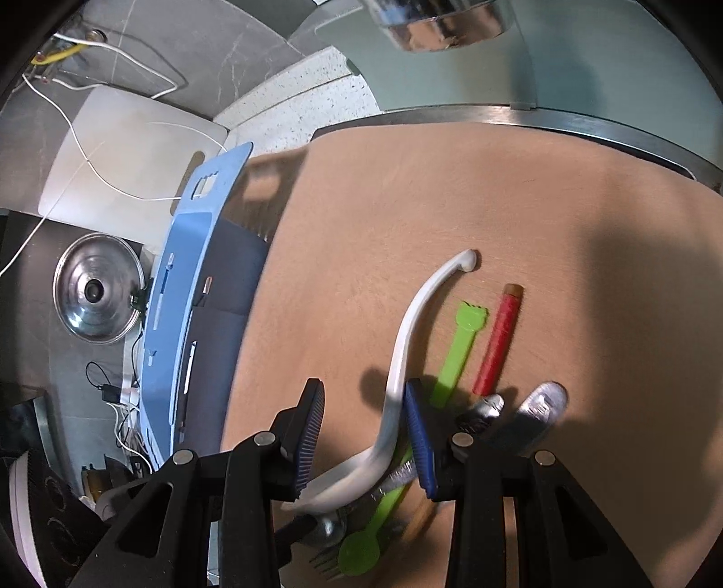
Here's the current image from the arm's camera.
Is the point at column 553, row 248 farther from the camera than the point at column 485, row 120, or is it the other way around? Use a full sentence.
Between the point at column 553, row 248 and the point at column 485, row 120, the greater distance from the camera belongs to the point at column 485, row 120.

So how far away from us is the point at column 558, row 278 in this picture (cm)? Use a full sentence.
The picture puts the point at column 558, row 278 at a depth of 9.5 cm.

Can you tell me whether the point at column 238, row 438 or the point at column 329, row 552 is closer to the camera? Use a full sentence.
Comparing the point at column 238, row 438 with the point at column 329, row 552, the nearer to the camera is the point at column 329, row 552.

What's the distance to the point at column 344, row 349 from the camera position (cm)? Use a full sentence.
Along the camera's viewing axis, the point at column 344, row 349 is 15.5 cm out.

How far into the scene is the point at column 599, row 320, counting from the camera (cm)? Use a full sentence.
Along the camera's viewing axis, the point at column 599, row 320 is 8.3 cm out.

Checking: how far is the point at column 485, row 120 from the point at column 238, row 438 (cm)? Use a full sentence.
The real-world distance between the point at column 485, row 120 and the point at column 238, row 438 is approximately 32.0 cm.

